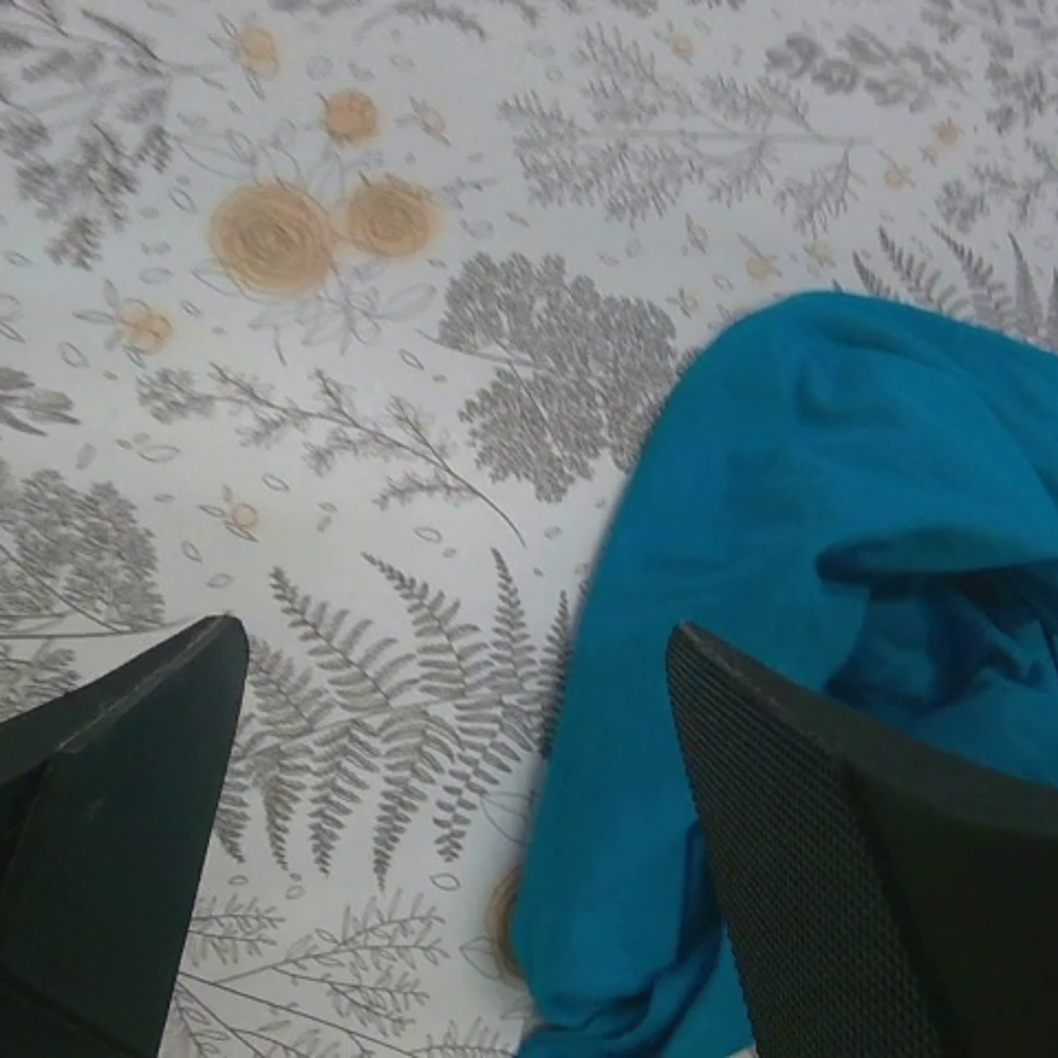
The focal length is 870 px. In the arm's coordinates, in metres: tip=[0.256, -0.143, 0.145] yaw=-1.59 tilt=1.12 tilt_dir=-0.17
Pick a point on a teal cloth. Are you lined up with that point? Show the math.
Teal cloth: pixel (918, 512)
Spot straight below the gripper: (329, 680)
Offset right in the image ≈ 0.158 m
Offset up in the image ≈ 0.048 m
Image right, in the arm's axes = (cos(yaw), sin(yaw)) = (cos(-1.59), sin(-1.59)) = (-0.019, -1.000)
Image up, in the arm's axes = (-sin(yaw), cos(yaw)) = (1.000, -0.019)
Move = offset right · image right + offset up · image up = 0.158 · (-0.019, -1.000) + 0.048 · (1.000, -0.019) = (0.045, -0.159) m
New position = tip + move = (0.256, -0.143) + (0.045, -0.159) = (0.301, -0.302) m
Distance to move = √(0.045² + (-0.159)²) = 0.165 m
Lined up (within 0.02 m)? 0.165 ≥ 0.02, so no
